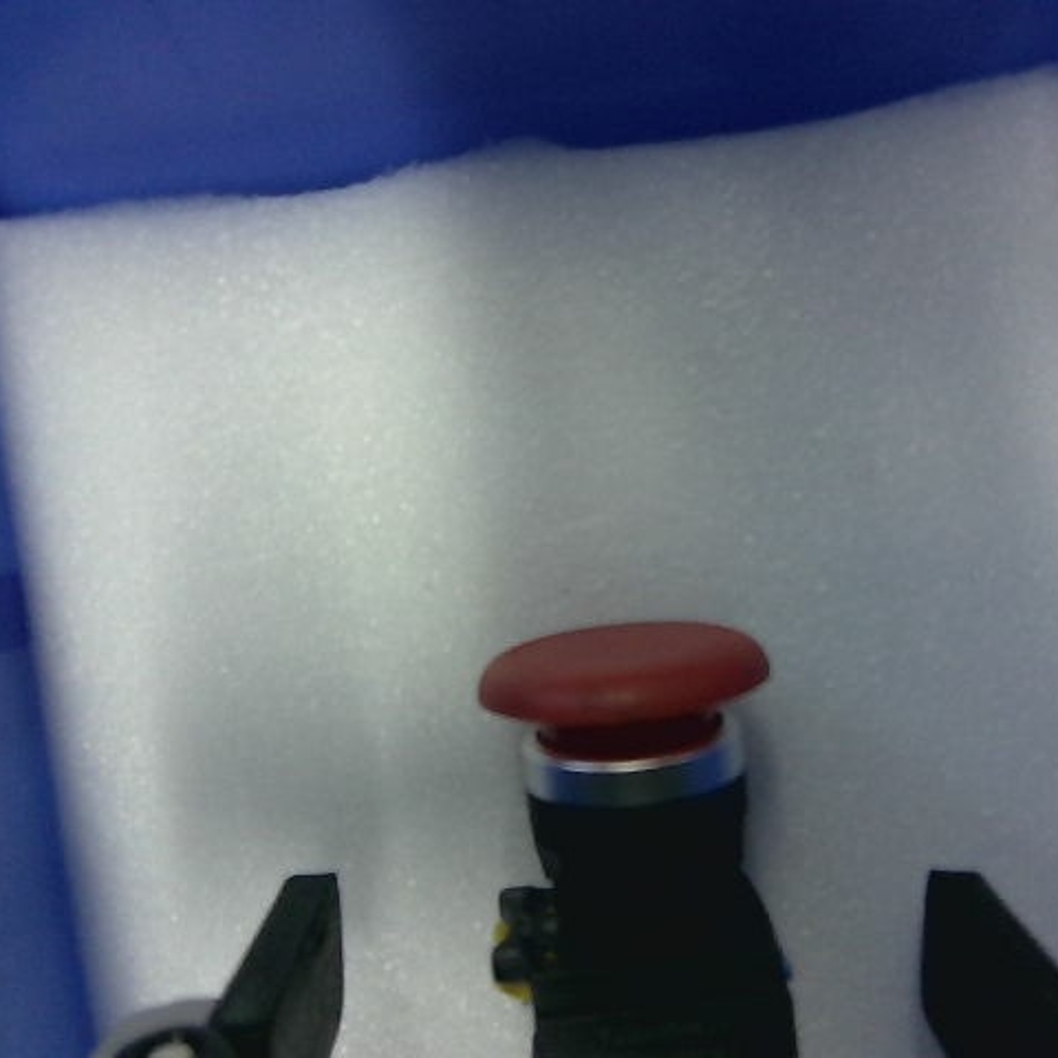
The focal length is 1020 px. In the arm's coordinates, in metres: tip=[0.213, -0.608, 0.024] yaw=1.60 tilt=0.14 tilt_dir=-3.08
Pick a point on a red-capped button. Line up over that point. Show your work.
Red-capped button: at (662, 671)
Where the gripper would land: (642, 899)
Gap right in the picture ≈ 0.000 m
Gap up in the picture ≈ 0.040 m
Picture right, in the arm's axes = (cos(yaw), sin(yaw)) = (cos(1.60), sin(1.60)) = (-0.029, 1.000)
Picture up, in the arm's axes = (-sin(yaw), cos(yaw)) = (-1.000, -0.029)
Move = gap right · picture right + gap up · picture up = 0.000 · (-0.029, 1.000) + 0.040 · (-1.000, -0.029) = (-0.040, -0.001) m
Goal = tip + move = (0.213, -0.608) + (-0.040, -0.001) = (0.173, -0.609) m
Length of the move = √((-0.040)² + (-0.001)²) = 0.040 m
Lined up to begin with (within 0.02 m)? 0.040 ≥ 0.02, so no
